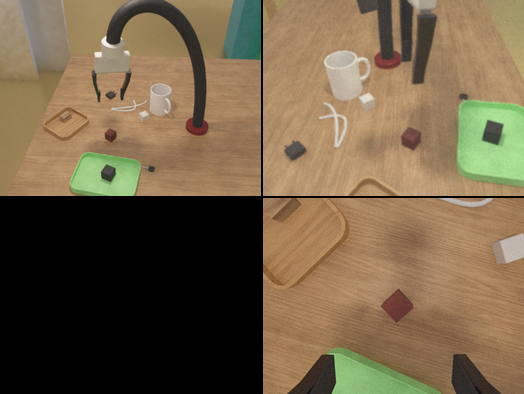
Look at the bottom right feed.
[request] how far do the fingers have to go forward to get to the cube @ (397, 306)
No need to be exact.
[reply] Roughly 16 cm.
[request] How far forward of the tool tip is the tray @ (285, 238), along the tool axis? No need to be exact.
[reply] Roughly 21 cm.
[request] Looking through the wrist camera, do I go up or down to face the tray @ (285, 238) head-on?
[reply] Up.
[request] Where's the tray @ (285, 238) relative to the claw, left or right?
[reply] Left.
